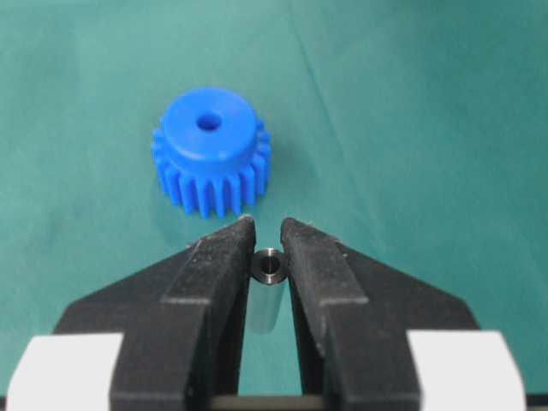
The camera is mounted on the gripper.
I want to know how far the spot at pixel (x=425, y=63) is from the camera. [millimetres] Number only.

387

how far is it the spot at pixel (x=110, y=122) to the shaft seen at (x=269, y=265)
[millimetres] Number only.

226

Of the spot at pixel (x=264, y=193) and the shaft seen at (x=269, y=265), which has the smaller depth?

shaft seen at (x=269, y=265)

how far apart the spot at pixel (x=121, y=126) and the spot at pixel (x=114, y=188)
[millimetres] Number only.

48

How far away from the viewer does the spot at pixel (x=124, y=292) sit? [millimetres] Number only.

89

Kindly provide the distance between the spot at pixel (x=425, y=63) and the spot at pixel (x=264, y=193). [millimetres] Number only.

159

Compute the depth of the spot at pixel (x=114, y=188) in camera coordinates. [millimetres] Number only.

320

The spot at pixel (x=123, y=320) or the spot at pixel (x=110, y=122), which one's closer?

spot at pixel (x=123, y=320)

